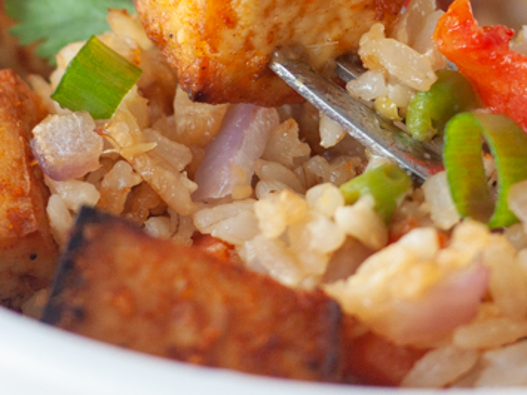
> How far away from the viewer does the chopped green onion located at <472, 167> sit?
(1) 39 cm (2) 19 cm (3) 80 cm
(2) 19 cm
